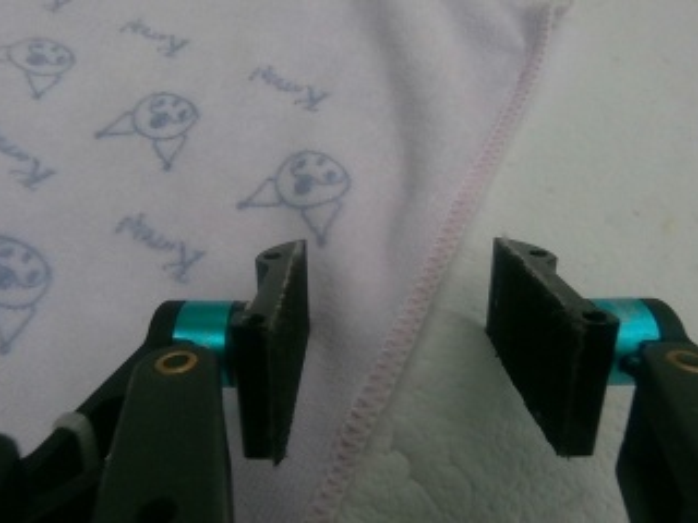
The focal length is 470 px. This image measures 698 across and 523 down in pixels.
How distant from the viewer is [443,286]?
11.2cm

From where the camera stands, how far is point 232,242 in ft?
0.392

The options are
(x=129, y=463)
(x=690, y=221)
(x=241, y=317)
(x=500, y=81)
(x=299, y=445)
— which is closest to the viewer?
(x=129, y=463)

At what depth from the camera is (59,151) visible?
5.36 inches

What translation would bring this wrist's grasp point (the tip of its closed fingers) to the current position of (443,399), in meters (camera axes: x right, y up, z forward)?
(0.011, -0.021, -0.012)

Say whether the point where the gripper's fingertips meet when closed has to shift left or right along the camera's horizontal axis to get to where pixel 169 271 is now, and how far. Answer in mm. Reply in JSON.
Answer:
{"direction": "left", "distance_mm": 53}

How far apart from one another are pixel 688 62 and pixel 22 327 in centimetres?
20.0

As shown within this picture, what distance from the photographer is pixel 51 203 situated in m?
0.127

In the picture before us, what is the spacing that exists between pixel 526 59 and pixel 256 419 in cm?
13.4

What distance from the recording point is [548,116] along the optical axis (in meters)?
0.136

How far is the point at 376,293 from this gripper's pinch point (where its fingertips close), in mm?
3

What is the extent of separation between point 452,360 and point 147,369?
6.4cm

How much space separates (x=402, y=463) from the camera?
9.5 cm

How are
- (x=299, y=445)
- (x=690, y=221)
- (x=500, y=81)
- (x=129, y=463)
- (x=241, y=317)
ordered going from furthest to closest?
1. (x=500, y=81)
2. (x=690, y=221)
3. (x=299, y=445)
4. (x=241, y=317)
5. (x=129, y=463)

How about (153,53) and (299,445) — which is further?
(153,53)

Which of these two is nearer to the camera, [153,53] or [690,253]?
[690,253]

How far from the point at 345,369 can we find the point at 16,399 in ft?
0.237

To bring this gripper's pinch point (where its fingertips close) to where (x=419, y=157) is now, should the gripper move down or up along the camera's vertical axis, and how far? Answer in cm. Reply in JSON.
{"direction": "up", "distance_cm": 3.7}

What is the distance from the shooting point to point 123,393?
2.66 inches

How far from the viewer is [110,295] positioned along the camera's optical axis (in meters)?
0.114

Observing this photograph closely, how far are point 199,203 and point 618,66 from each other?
0.132 meters

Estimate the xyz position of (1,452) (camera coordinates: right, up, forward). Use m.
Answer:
(-0.039, -0.022, 0.053)

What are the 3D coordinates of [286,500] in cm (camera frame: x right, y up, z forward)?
(-1.2, -4.7, 9.2)

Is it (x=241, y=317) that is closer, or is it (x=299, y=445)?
(x=241, y=317)

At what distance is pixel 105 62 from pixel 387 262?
0.116 metres

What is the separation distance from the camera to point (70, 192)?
0.129 m

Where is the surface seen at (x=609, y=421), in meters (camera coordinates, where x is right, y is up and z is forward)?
(0.049, -0.030, 0.088)
